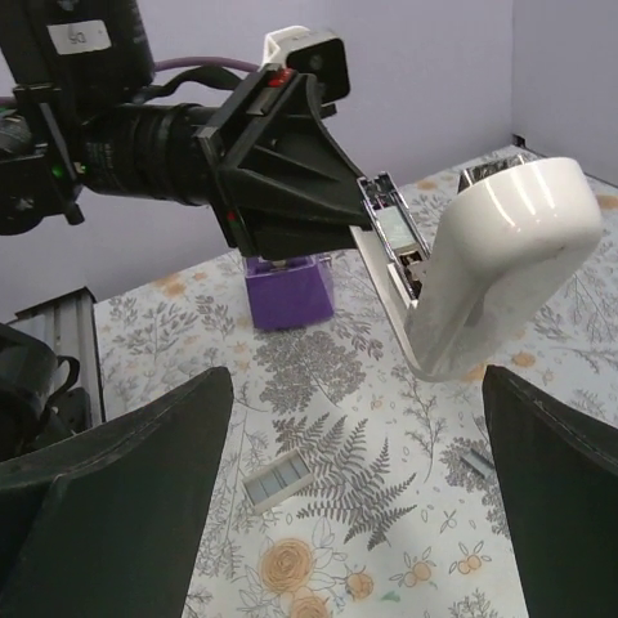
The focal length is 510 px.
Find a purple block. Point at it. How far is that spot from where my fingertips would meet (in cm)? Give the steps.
Where the fingertips would meet: at (356, 379), depth ≈ 14.9 cm
Purple block: at (290, 295), depth ≈ 54.9 cm
Ahead = object depth − fingertip depth = 54.9 − 14.9 = 40.0 cm
Right of the fingertips ≈ -7.5 cm
Down from the fingertips ≈ -4.0 cm
Total distance = √(ahead² + right² + down²) = √(40.0² + (-7.5)² + (-4.0)²) = 40.9 cm
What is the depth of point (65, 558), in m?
0.067
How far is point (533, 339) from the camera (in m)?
0.502
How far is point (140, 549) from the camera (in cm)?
9.0
